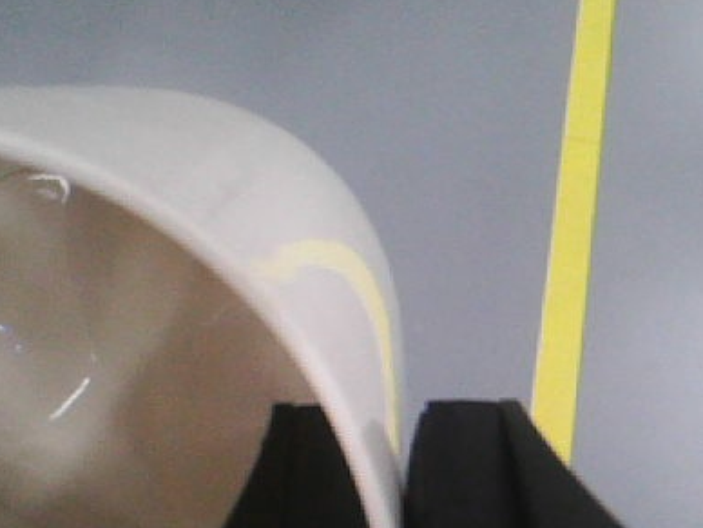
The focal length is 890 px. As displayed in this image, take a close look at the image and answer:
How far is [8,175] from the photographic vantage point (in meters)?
0.177

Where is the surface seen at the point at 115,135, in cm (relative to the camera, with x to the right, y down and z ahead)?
(-3.0, -1.7, 11.6)

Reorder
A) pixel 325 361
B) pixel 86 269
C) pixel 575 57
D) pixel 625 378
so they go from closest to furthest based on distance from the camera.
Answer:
pixel 325 361 < pixel 86 269 < pixel 625 378 < pixel 575 57

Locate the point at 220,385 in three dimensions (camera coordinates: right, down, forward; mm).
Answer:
(-29, 27, 205)

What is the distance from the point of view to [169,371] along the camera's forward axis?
0.211m

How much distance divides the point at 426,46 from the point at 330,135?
0.775ft

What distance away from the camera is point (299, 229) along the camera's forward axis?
130 mm

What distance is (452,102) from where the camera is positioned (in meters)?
1.392

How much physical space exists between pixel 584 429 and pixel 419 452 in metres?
1.048

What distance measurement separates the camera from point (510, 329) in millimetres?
1184

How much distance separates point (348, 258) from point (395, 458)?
0.040 meters

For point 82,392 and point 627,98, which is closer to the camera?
point 82,392

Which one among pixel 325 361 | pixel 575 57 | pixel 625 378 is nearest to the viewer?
pixel 325 361

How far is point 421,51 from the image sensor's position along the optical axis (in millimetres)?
1451

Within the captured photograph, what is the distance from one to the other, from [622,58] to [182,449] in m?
1.341

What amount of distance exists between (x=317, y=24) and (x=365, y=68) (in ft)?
0.428

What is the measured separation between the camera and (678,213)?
1252mm

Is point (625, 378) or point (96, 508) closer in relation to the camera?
point (96, 508)

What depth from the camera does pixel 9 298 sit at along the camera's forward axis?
200 millimetres

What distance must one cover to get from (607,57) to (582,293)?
0.439 metres

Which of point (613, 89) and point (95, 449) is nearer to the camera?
point (95, 449)

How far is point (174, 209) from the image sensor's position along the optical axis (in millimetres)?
102

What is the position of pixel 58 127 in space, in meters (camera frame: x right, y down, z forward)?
(-0.036, -0.017, 0.112)
